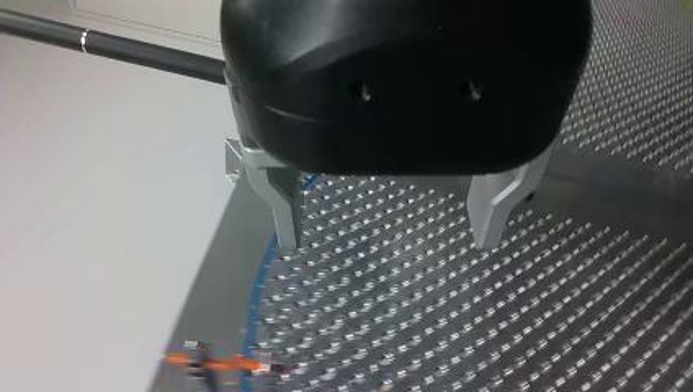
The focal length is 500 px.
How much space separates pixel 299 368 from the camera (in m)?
0.345

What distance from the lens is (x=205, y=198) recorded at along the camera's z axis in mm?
463

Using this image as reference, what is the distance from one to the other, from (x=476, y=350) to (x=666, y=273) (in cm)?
22.6

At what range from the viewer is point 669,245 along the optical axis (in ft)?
1.631

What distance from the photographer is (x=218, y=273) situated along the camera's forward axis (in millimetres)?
387

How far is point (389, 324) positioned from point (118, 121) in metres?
0.365

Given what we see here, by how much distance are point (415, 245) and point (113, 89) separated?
38.9 centimetres

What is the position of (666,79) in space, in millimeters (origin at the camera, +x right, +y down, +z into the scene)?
(477, -201, 757)

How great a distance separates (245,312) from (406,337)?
121 millimetres

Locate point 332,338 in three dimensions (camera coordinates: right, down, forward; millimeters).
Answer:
(-14, 94, 365)

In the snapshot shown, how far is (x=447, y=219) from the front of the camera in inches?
18.49

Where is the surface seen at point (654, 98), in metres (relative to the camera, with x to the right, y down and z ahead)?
(0.429, -0.160, 0.706)

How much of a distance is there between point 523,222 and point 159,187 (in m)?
0.350

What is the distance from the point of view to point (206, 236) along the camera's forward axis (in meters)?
0.430

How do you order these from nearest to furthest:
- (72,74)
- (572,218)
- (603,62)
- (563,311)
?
1. (563,311)
2. (572,218)
3. (72,74)
4. (603,62)

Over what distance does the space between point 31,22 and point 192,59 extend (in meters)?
0.201

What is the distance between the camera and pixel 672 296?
0.451 m

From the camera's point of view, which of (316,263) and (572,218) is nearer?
(316,263)

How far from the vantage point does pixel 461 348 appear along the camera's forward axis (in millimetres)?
378

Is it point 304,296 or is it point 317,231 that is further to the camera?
point 317,231

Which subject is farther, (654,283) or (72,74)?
(72,74)

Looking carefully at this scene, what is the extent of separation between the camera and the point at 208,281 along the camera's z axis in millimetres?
381

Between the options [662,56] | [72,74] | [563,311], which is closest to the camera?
[563,311]
